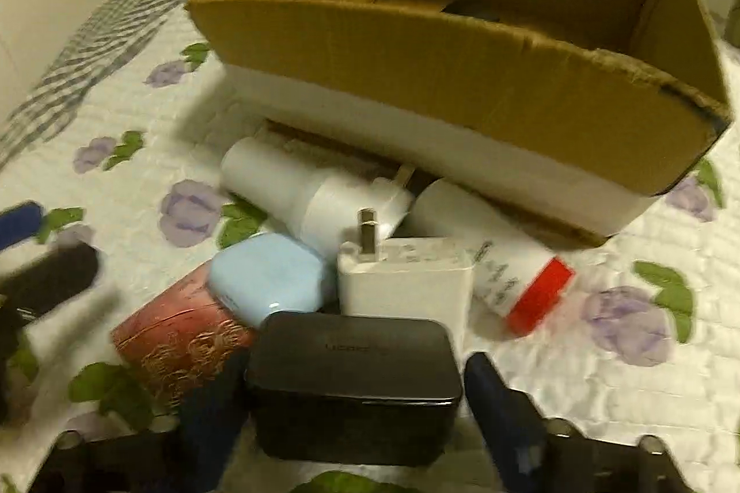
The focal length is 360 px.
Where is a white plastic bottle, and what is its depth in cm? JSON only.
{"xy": [520, 278], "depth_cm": 13.0}
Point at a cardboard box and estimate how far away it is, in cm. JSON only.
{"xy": [571, 104], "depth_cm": 8.2}
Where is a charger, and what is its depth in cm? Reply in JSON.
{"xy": [395, 278], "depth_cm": 12.4}
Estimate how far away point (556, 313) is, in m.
0.138
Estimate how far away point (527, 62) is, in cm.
7.9
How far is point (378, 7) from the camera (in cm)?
8.6
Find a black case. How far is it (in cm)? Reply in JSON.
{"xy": [348, 390], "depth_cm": 9.6}
